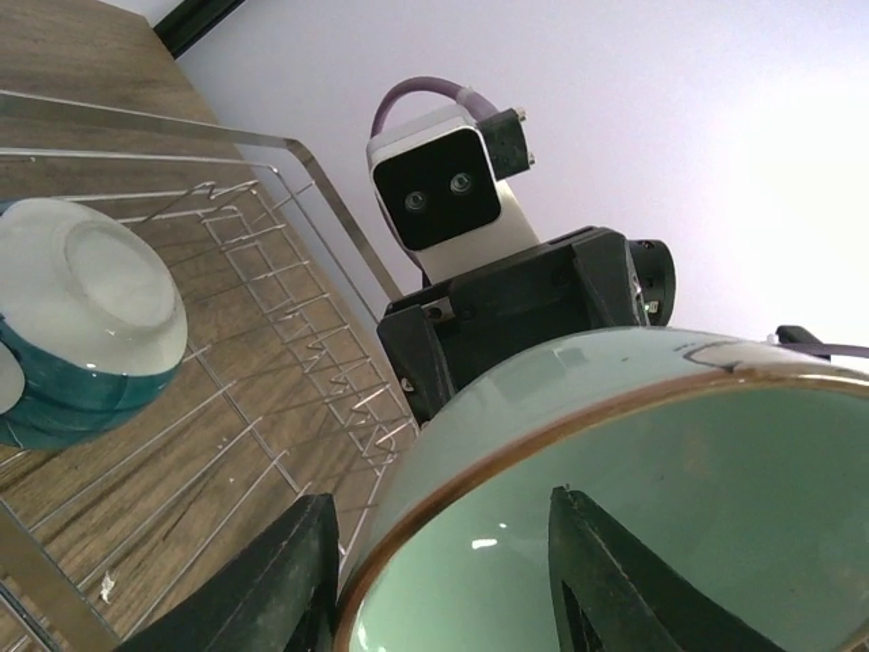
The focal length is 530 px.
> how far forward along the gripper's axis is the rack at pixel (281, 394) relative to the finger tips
0.323 m
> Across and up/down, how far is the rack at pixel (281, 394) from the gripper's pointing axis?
0.138 m to the left and 0.172 m down
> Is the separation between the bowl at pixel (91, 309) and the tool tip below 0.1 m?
no
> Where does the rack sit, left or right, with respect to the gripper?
left
